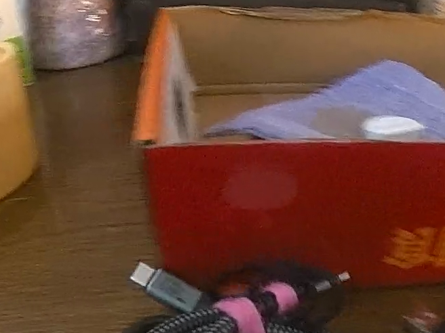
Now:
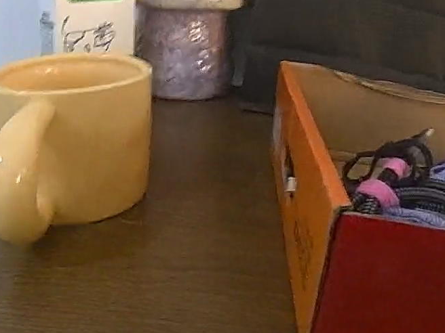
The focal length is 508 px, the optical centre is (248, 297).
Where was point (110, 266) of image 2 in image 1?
[5, 244]
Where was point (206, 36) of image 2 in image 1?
[92, 0]
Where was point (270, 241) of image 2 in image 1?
hidden
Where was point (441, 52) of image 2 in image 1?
out of view
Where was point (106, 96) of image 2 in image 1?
out of view
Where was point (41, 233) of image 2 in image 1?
out of view
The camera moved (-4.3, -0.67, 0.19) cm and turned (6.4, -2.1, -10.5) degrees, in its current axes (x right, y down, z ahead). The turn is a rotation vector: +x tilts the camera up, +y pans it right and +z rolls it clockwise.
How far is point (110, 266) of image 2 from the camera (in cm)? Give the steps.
Match in image 1: (5, 244)
Lens distortion: too large to triangulate
Depth ≈ 24.1 cm
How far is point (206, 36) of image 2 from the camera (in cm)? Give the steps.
Match in image 1: (92, 0)
Lens distortion: too large to triangulate
Depth ≈ 43.5 cm
